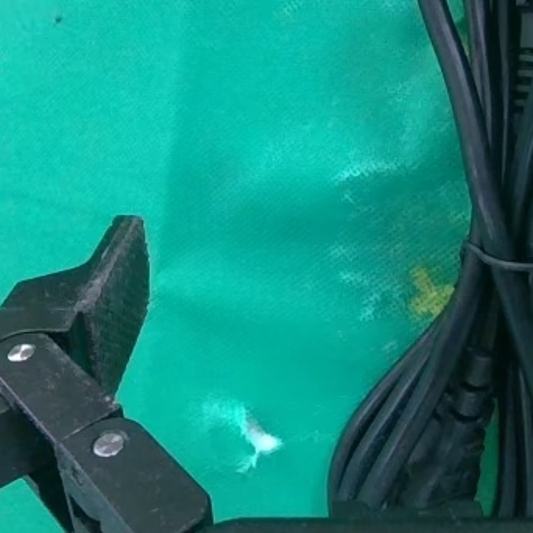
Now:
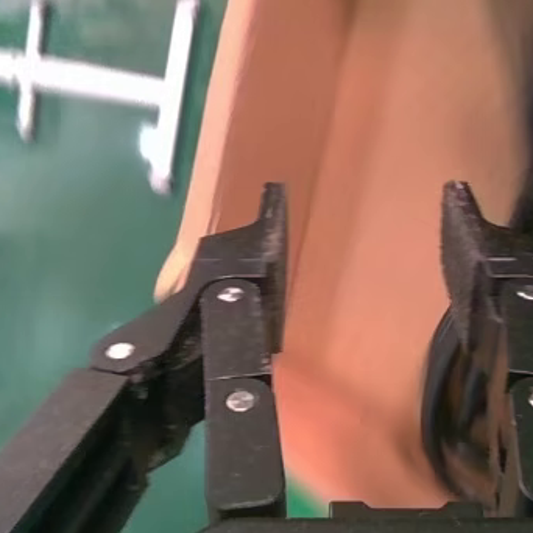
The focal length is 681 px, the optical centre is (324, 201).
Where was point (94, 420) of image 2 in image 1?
on the gripper
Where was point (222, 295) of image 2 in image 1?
on the gripper
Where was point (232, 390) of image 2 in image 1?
on the gripper
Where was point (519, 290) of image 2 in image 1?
on the gripper
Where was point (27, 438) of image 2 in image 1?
on the gripper
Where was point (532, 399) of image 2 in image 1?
on the gripper
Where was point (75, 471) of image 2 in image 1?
on the gripper
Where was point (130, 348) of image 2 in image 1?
on the gripper
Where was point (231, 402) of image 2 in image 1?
on the gripper
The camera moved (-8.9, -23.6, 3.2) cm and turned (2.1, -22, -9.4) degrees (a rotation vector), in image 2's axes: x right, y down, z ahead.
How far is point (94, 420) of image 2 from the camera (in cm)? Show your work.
Match in image 1: it moves with the camera, so can't triangulate
Depth by eye ≈ 9.2 cm
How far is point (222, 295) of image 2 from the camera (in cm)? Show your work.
Match in image 1: it moves with the camera, so can't triangulate
Depth by eye ≈ 12.0 cm
